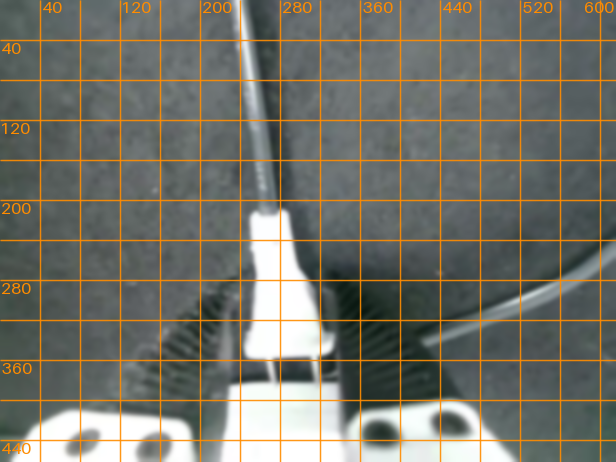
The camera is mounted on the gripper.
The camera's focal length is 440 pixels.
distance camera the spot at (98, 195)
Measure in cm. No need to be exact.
About 11 cm.
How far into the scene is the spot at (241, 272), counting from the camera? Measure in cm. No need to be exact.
About 12 cm.
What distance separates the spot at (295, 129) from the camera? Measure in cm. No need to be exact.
About 10 cm.
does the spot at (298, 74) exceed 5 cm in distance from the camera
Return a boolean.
True
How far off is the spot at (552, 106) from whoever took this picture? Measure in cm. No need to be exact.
About 10 cm.
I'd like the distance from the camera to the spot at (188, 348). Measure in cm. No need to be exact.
About 10 cm.
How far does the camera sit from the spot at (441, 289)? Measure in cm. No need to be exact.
About 12 cm.
